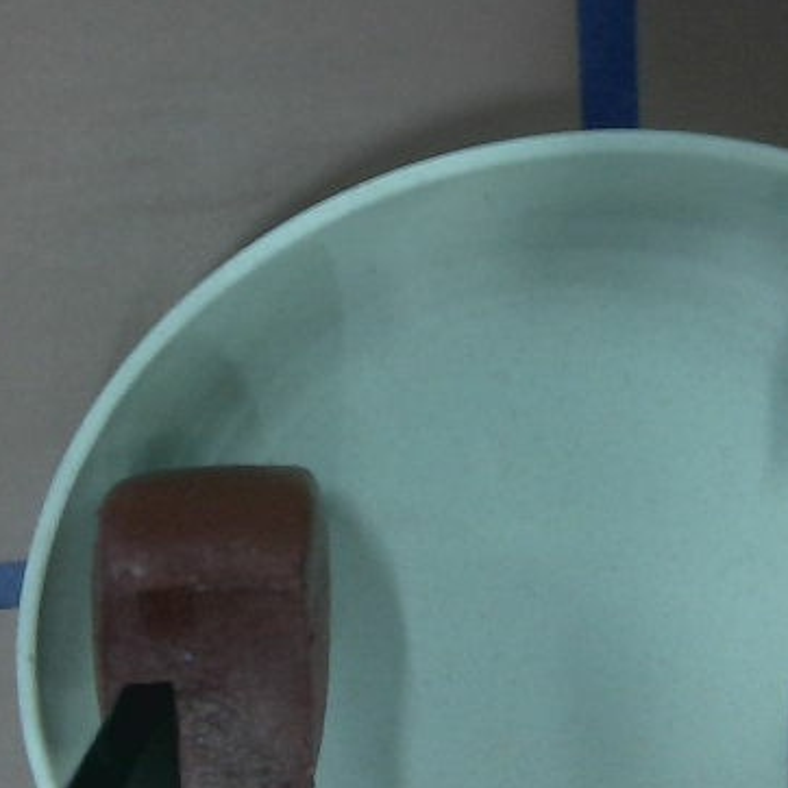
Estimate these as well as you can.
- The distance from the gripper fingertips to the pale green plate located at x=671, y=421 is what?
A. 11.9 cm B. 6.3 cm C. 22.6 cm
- B. 6.3 cm
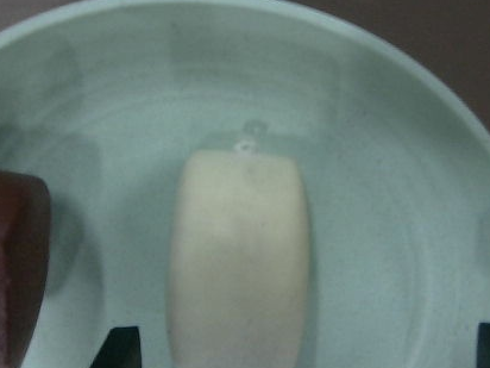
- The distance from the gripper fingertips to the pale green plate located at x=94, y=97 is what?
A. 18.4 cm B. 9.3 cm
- B. 9.3 cm
